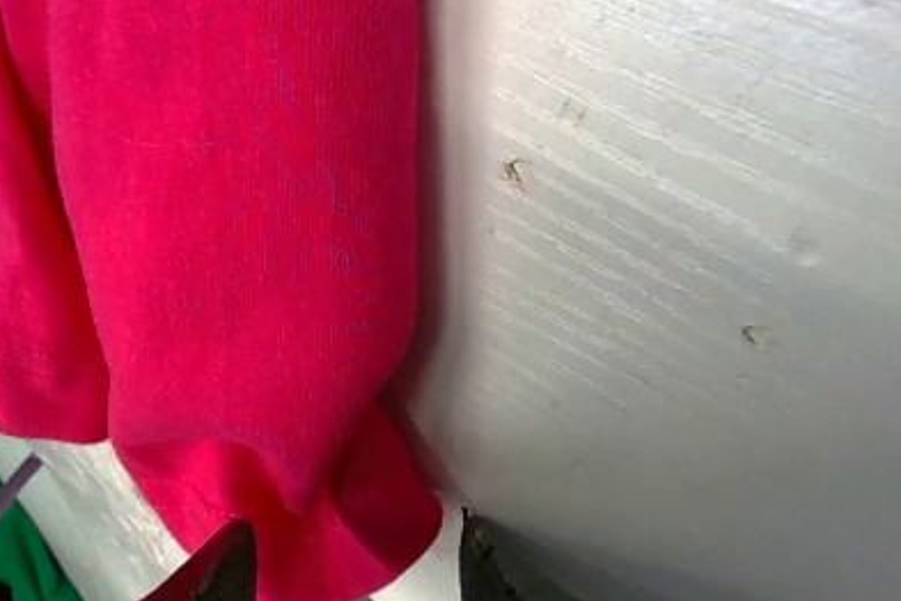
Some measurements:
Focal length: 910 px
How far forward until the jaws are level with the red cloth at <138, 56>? 1.9 cm
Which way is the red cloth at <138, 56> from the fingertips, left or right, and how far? Left: 2.6 cm
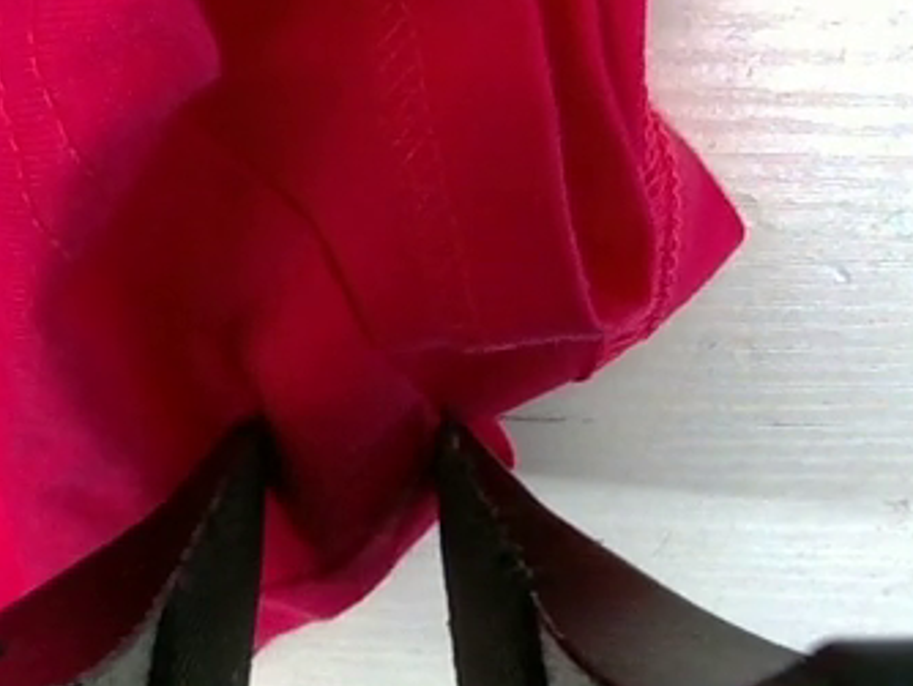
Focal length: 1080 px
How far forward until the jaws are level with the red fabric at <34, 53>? 1.7 cm
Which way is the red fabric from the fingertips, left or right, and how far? Left: 3.6 cm
